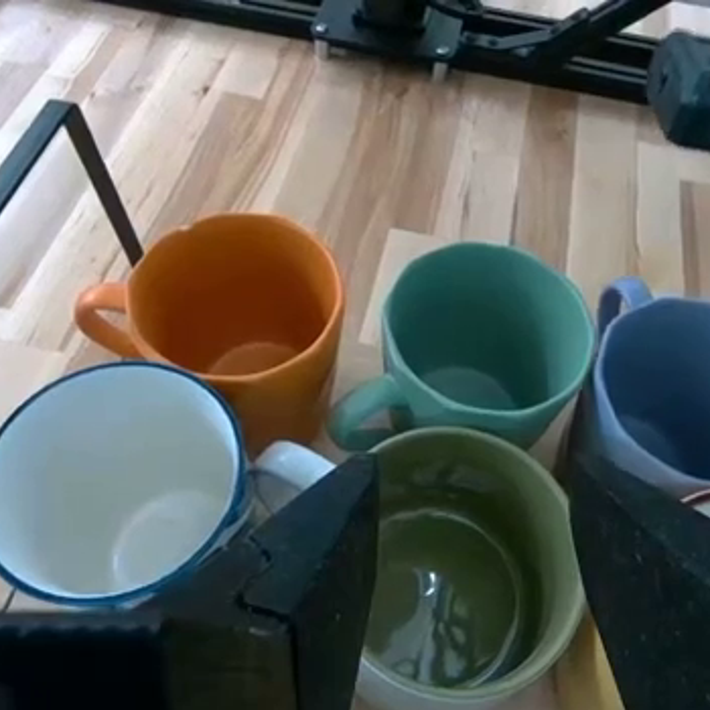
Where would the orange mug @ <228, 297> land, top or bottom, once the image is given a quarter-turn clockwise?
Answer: Top
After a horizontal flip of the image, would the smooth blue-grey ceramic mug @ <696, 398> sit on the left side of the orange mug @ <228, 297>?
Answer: Yes
